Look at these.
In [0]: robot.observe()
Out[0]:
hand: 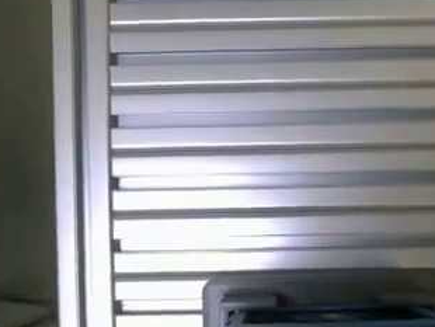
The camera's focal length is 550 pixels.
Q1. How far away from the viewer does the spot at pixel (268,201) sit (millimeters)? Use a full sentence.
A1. The spot at pixel (268,201) appears at a camera distance of 351 mm.

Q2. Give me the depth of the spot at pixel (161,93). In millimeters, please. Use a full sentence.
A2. Relative to the camera, the spot at pixel (161,93) sits at a depth of 368 mm.

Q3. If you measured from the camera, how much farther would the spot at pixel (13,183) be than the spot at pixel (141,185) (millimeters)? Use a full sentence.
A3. Relative to the spot at pixel (141,185), the spot at pixel (13,183) is further back by 874 mm.

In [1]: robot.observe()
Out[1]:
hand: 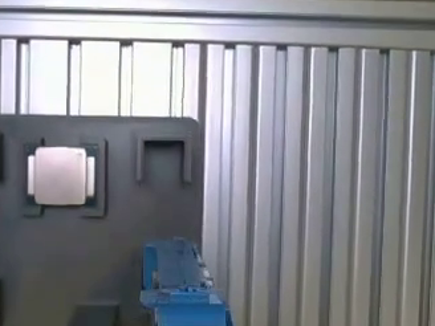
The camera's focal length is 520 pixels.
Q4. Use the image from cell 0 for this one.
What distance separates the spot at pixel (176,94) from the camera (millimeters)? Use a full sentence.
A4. The z-distance from the camera to the spot at pixel (176,94) is 366 mm.

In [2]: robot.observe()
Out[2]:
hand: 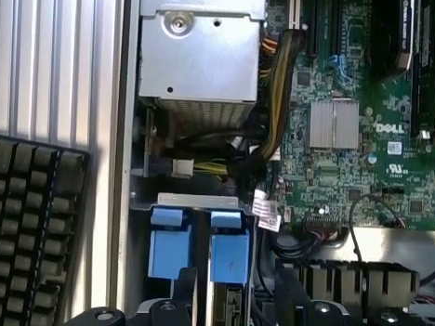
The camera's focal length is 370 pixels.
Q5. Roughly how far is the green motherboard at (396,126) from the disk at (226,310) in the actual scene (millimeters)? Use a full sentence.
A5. The distance separating the green motherboard at (396,126) and the disk at (226,310) is roughly 244 mm.

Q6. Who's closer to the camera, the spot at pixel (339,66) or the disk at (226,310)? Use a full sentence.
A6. For the spot at pixel (339,66) versus the disk at (226,310), closer to the camera is the disk at (226,310).

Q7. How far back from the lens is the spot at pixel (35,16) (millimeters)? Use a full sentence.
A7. From the lens, the spot at pixel (35,16) is about 364 mm away.

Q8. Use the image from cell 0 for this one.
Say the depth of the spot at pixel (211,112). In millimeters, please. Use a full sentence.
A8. The spot at pixel (211,112) lies at roughly 363 mm from the camera.

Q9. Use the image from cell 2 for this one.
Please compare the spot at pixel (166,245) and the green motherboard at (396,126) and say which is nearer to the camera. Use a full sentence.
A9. Between the spot at pixel (166,245) and the green motherboard at (396,126), the one more in the foreground is the spot at pixel (166,245).

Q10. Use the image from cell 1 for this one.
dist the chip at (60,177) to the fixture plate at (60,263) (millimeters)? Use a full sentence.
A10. The estimated distance from the fixture plate at (60,263) to the chip at (60,177) is 67 mm.

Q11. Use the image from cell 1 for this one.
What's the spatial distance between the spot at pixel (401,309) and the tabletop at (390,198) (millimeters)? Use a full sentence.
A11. distance from the spot at pixel (401,309) to the tabletop at (390,198) is roughly 88 mm

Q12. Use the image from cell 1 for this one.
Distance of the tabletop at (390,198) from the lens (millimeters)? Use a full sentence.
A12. The picture puts the tabletop at (390,198) at a depth of 422 mm.

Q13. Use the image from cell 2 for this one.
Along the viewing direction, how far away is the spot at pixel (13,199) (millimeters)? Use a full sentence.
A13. The distance from the camera to the spot at pixel (13,199) is 323 mm.

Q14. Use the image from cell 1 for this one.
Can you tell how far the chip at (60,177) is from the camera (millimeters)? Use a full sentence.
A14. The camera's distance to the chip at (60,177) comes out to 367 mm.

